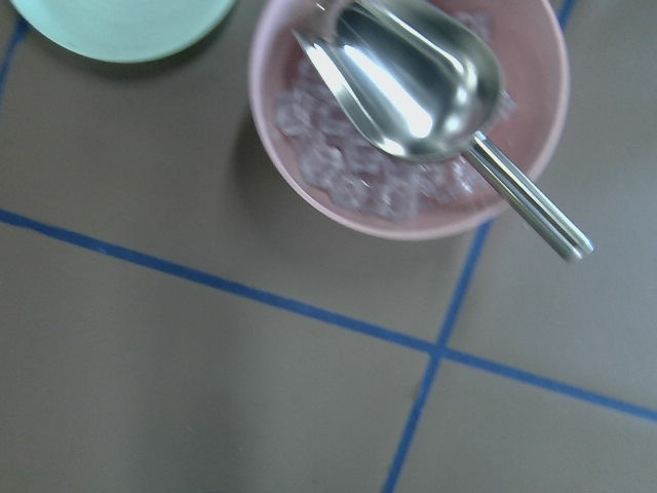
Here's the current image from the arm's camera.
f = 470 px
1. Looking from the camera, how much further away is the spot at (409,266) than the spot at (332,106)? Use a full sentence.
The depth offset of the spot at (409,266) relative to the spot at (332,106) is 2.6 inches.
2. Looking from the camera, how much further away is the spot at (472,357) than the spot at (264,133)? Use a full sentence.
The depth offset of the spot at (472,357) relative to the spot at (264,133) is 4.5 inches.
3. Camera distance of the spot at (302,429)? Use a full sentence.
From the lens, the spot at (302,429) is about 15.7 inches away.
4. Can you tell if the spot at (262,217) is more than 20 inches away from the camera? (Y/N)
N
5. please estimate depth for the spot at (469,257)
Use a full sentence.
In camera coordinates, the spot at (469,257) has a depth of 15.8 inches.
